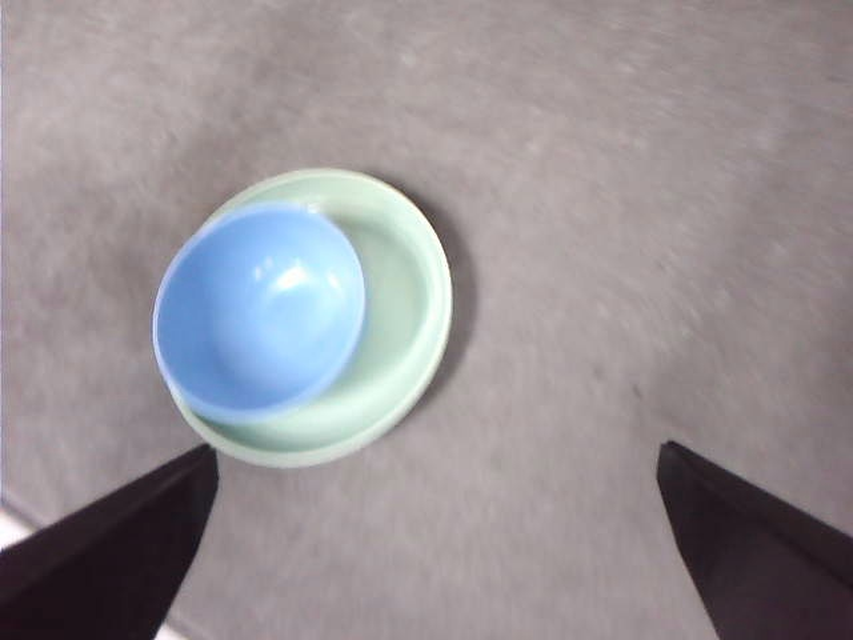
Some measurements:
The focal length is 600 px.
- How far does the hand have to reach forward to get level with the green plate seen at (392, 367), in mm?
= 242
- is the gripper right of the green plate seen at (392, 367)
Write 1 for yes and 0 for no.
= 1
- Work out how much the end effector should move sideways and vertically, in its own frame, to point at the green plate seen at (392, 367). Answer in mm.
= left: 29 / down: 96
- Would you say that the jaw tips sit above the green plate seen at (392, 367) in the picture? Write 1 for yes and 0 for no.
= 0
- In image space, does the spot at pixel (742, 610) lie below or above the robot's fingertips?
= below
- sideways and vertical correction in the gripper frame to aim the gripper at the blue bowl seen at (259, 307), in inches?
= left: 4.8 / down: 2.7
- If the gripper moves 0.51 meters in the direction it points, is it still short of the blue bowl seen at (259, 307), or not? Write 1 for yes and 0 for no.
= 0
